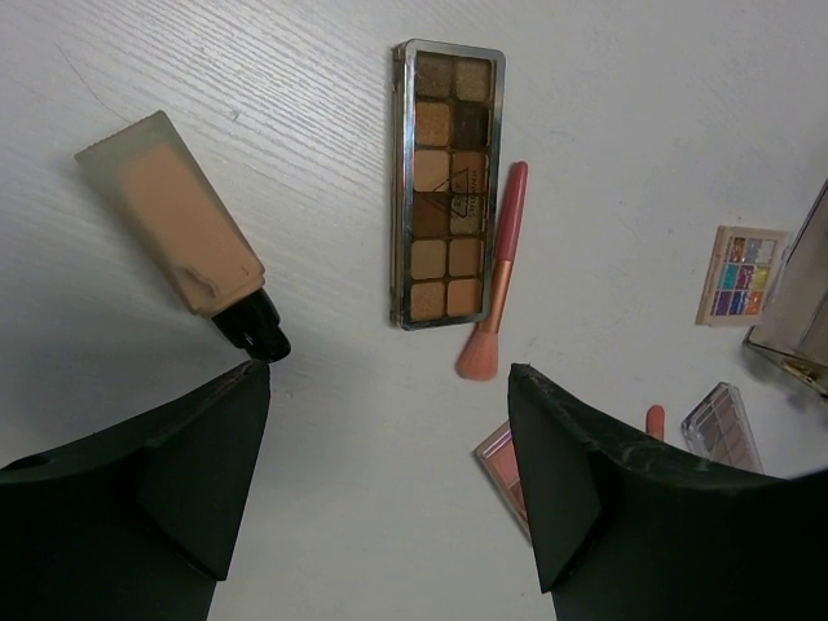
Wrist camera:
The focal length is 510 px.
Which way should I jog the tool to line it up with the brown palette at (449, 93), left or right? Right, no doubt.
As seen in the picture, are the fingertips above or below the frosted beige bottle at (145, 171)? The fingertips appear below the frosted beige bottle at (145, 171) in the picture.
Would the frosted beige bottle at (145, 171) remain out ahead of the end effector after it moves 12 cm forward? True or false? False
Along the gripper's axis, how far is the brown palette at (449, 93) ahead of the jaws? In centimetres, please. Looks like 14.4 cm.
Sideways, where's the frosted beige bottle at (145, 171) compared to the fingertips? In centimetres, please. Estimate: 8.1 cm to the left.
